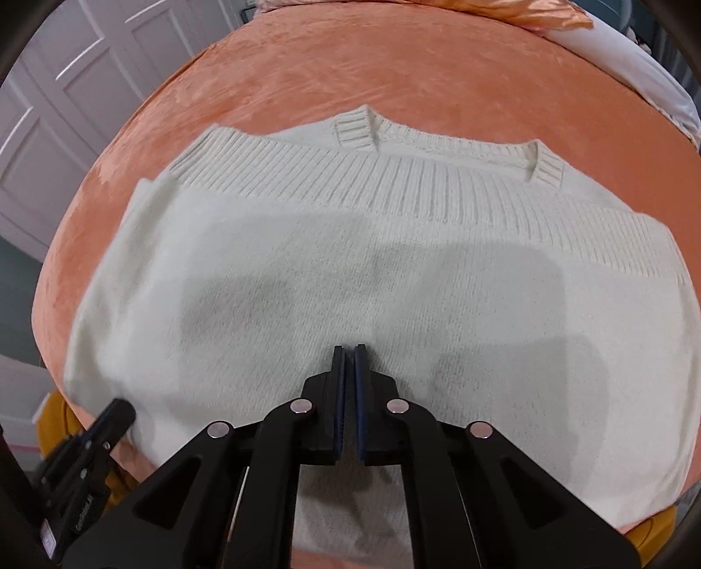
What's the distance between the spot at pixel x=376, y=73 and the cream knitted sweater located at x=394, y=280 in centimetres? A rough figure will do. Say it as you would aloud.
Twenty-seven centimetres.
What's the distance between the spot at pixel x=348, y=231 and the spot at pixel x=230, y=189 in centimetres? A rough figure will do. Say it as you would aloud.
Nine centimetres.
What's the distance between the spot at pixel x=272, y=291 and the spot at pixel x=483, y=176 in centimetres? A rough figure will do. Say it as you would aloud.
Fifteen centimetres.
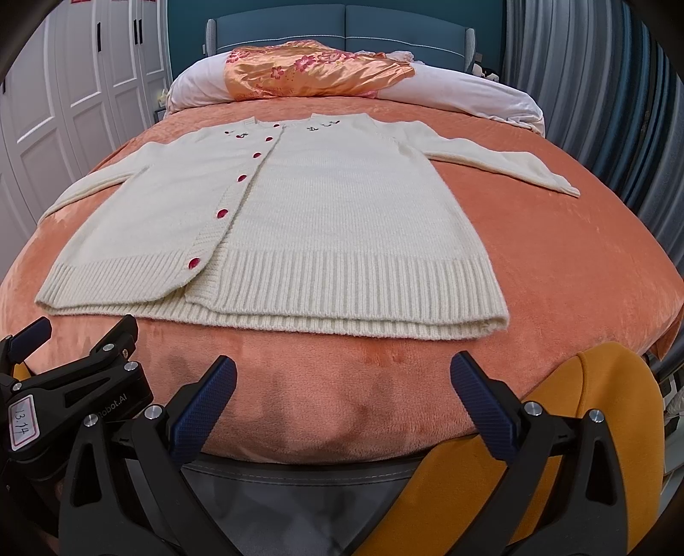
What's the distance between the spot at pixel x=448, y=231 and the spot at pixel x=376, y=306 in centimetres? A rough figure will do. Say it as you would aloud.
Eleven centimetres.
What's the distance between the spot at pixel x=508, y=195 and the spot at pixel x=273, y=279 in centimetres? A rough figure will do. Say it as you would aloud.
Thirty-six centimetres.
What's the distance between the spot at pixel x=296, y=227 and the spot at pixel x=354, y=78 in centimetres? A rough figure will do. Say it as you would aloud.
Eighty-eight centimetres.
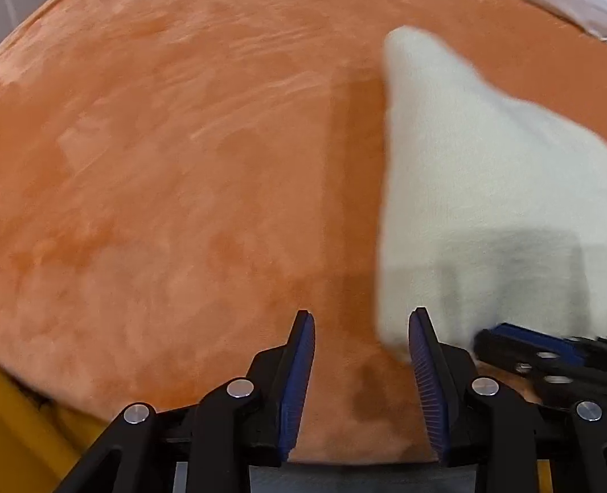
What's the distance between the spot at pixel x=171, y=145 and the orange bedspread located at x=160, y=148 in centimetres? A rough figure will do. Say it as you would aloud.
One centimetre.
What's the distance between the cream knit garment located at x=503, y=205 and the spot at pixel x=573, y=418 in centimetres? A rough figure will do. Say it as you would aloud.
Fifteen centimetres.
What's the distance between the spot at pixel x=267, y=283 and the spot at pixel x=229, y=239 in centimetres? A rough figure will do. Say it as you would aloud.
Four centimetres.
